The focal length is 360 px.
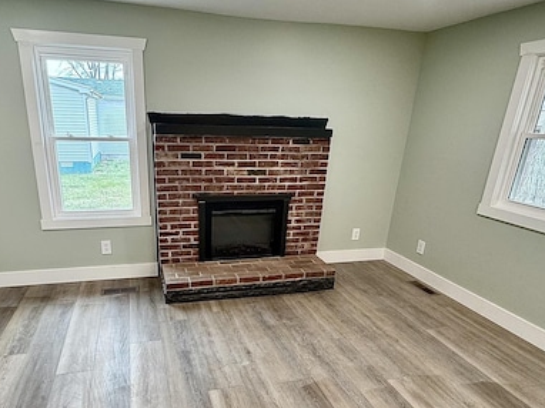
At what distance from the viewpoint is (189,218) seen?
10.8 ft

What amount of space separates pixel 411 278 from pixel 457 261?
528 mm

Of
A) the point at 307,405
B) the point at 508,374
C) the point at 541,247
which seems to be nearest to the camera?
the point at 307,405

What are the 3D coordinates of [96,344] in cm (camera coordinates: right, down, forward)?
(-125, 100, 230)

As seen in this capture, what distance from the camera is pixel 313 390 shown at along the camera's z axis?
6.81ft

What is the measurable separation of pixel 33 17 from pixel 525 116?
385cm

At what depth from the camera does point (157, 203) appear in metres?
3.16

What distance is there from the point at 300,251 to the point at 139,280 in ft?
5.47

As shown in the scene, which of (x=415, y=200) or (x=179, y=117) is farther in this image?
(x=415, y=200)

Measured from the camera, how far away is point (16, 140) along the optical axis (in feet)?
9.38

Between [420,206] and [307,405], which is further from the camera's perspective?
[420,206]

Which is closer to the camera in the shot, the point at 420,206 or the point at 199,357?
the point at 199,357

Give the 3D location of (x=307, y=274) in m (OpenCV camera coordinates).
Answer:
(0.31, 0.69, 3.40)

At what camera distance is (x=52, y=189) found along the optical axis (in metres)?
3.04

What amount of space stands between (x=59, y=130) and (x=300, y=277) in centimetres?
250

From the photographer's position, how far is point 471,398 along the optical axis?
2147 mm

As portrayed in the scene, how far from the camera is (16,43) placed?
108 inches

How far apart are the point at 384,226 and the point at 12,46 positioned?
157 inches

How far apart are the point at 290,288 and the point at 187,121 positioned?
1.76 m

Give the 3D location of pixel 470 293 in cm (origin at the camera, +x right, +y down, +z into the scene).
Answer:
(172, 82, 335)

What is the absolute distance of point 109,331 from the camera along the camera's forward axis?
246 centimetres

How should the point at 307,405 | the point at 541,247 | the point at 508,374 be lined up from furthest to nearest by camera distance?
the point at 541,247 > the point at 508,374 > the point at 307,405

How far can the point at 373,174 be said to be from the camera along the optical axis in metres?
4.19
